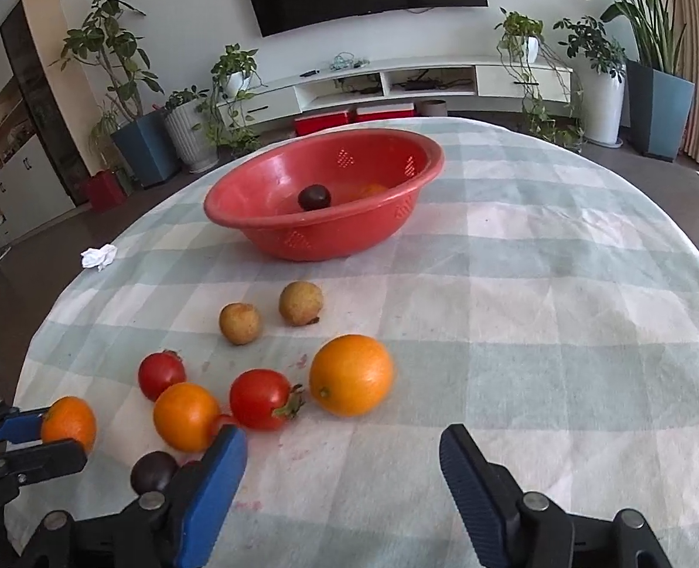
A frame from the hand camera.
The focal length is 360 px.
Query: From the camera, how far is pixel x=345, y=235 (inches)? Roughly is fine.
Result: 9 inches
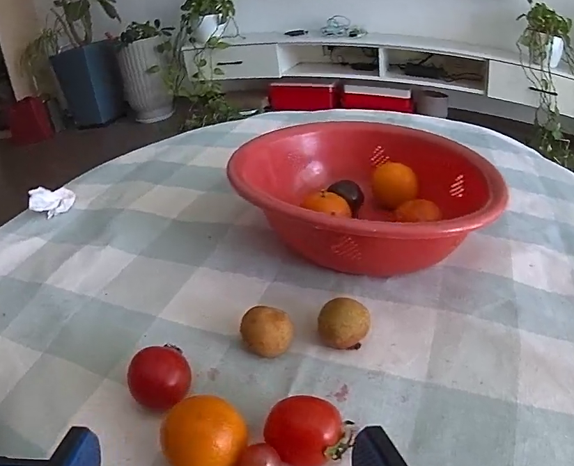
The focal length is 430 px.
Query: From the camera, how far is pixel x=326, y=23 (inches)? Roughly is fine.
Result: 84 inches
